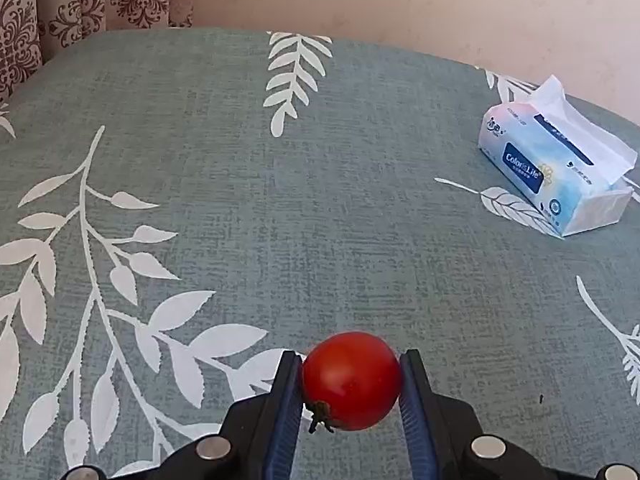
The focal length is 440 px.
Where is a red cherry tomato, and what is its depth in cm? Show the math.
Location: (353, 378)
Edges: (351, 332), (352, 430)
Size in the image = sqrt((352 - 351)**2 + (430 - 332)**2) = 98 px
Physical size ~ 2.7 cm
Distance from the camera = focal length * physical size / size in the image = 440 * 2.7 / 98 = 12.1 cm
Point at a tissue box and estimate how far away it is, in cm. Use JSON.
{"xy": [536, 147], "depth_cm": 33.0}
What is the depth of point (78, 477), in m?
0.064
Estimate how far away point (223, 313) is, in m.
0.219
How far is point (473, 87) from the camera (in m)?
0.437
